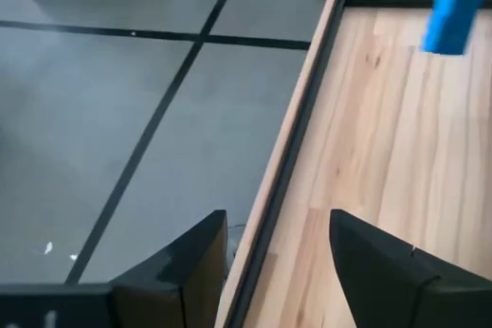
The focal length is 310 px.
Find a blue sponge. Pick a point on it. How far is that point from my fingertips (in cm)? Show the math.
Where the fingertips would meet: at (281, 226), depth ≈ 11.0 cm
Blue sponge: at (446, 35), depth ≈ 21.2 cm
Forward = object depth − fingertip depth = 21.2 − 11.0 = 10.2 cm
Right of the fingertips ≈ 12.6 cm
Down from the fingertips ≈ -11.5 cm
Straight-line distance = √(forward² + right² + down²) = √(10.2² + 12.6² + (-11.5)²) = 19.9 cm
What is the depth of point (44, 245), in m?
1.541
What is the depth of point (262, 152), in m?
1.491
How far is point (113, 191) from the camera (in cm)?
159.3
